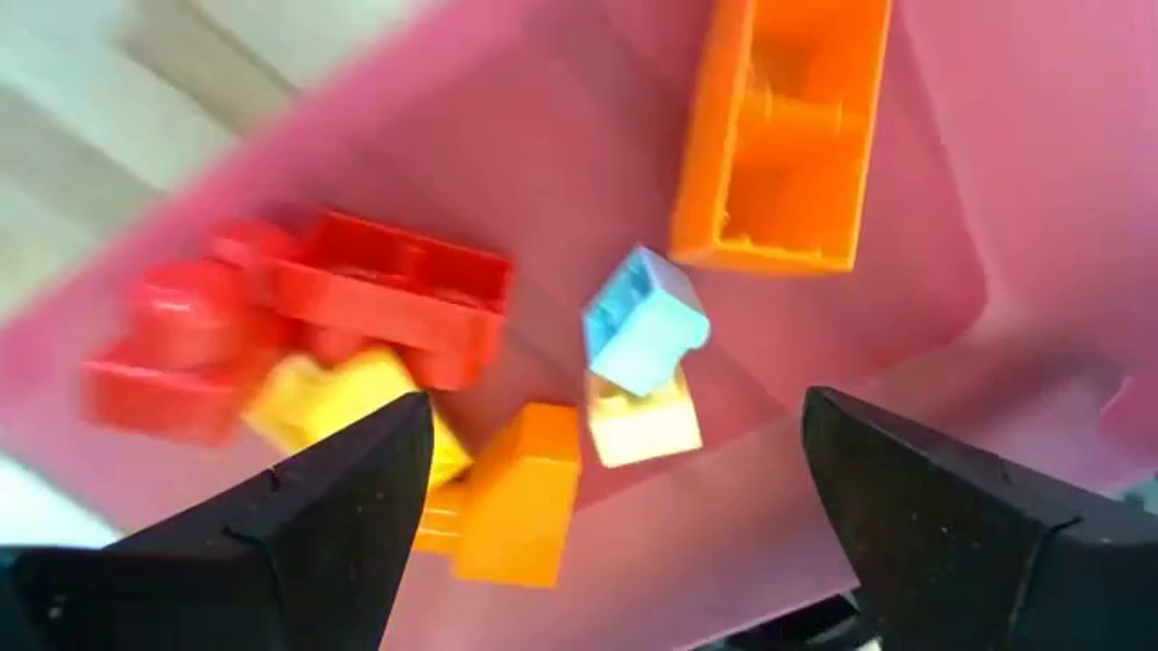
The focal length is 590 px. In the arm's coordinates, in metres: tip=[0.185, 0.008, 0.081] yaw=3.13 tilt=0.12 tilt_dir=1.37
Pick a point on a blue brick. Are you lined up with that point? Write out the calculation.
Blue brick: at (645, 322)
Where the gripper would land: (616, 248)
Offset right in the picture ≈ 0.007 m
Offset up in the picture ≈ -0.010 m
Picture right, in the arm's axes = (cos(yaw), sin(yaw)) = (cos(3.13), sin(3.13)) = (-1.000, 0.012)
Picture up, in the arm's axes = (-sin(yaw), cos(yaw)) = (-0.012, -1.000)
Move = offset right * picture right + offset up * picture up = 0.007 * (-1.000, 0.012) + (-0.010) * (-0.012, -1.000) = (-0.007, 0.010) m
Target = tip + move = (0.185, 0.008) + (-0.007, 0.010) = (0.178, 0.018) m
Length of the move = sqrt((-0.007)^2 + 0.010^2) = 0.012 m
Lined up (within 0.02 m)? 0.012 < 0.02, so yes
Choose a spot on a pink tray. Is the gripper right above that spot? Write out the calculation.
Pink tray: at (493, 136)
Where the gripper would land: (616, 248)
Offset right in the picture ≈ -0.037 m
Offset up in the picture ≈ 0.035 m
Picture right, in the arm's axes = (cos(yaw), sin(yaw)) = (cos(3.13), sin(3.13)) = (-1.000, 0.012)
Picture up, in the arm's axes = (-sin(yaw), cos(yaw)) = (-0.012, -1.000)
Move = offset right * picture right + offset up * picture up = -0.037 * (-1.000, 0.012) + 0.035 * (-0.012, -1.000) = (0.037, -0.035) m
Target = tip + move = (0.185, 0.008) + (0.037, -0.035) = (0.222, -0.027) m
Length of the move = sqrt(0.037^2 + (-0.035)^2) = 0.051 m
Lined up (within 0.02 m)? 0.051 >= 0.02, so no
